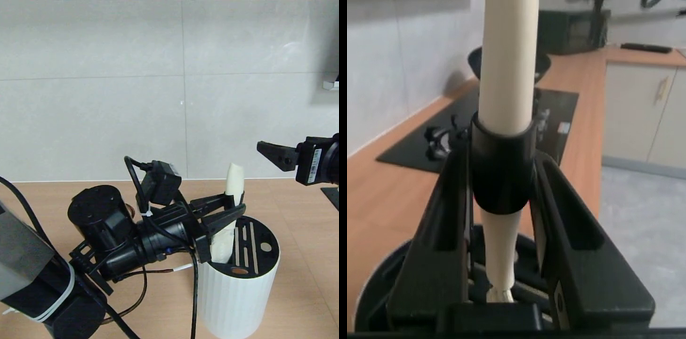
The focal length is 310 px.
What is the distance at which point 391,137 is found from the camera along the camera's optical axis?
30.67 inches

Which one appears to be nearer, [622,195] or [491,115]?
[491,115]

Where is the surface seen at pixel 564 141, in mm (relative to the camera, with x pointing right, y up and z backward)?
(119, 72, -815)

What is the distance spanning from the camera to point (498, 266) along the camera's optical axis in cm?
13.5

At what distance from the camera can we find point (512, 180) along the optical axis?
0.10m

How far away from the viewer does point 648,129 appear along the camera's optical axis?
1862 mm

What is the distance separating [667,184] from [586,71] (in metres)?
0.90

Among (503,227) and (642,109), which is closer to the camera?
(503,227)

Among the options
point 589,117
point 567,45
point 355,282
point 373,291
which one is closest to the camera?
point 373,291

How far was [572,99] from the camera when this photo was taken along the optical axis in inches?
43.31

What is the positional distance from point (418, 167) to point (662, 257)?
48.04 inches

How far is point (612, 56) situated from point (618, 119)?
35.8cm

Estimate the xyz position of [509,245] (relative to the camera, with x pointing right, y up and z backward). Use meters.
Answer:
(-0.003, -0.031, -0.128)

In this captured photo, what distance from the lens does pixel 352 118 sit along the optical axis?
67.2 centimetres

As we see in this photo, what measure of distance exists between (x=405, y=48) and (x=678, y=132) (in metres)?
1.58

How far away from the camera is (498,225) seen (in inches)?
4.65

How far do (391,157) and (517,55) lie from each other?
26.52 inches

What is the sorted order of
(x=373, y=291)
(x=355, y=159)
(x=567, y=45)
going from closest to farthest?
1. (x=373, y=291)
2. (x=355, y=159)
3. (x=567, y=45)

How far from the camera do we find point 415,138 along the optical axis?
0.78m

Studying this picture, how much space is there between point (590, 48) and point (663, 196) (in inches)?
36.64

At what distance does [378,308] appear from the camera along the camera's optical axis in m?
0.17

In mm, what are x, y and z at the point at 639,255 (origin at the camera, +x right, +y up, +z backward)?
(540, -384, -1438)
